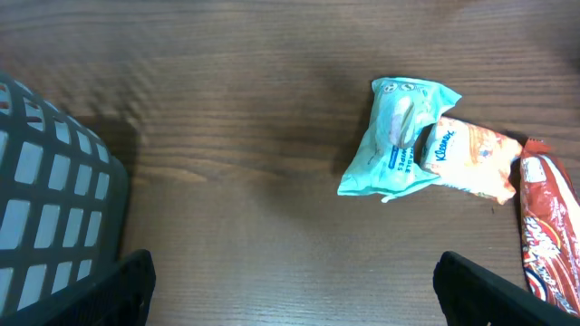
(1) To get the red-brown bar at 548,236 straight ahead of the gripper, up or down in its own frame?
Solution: Down
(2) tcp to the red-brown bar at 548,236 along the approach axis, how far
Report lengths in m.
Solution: 0.113 m
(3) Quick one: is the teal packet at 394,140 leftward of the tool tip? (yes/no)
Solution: No
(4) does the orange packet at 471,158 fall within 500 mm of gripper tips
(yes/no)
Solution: Yes
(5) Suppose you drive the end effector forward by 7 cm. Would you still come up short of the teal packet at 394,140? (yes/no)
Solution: Yes
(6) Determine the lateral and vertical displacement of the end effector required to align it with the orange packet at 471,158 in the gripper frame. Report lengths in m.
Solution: 0.144 m to the right, 0.027 m down
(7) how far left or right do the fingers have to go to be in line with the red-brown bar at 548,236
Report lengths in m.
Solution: 0.206 m to the right
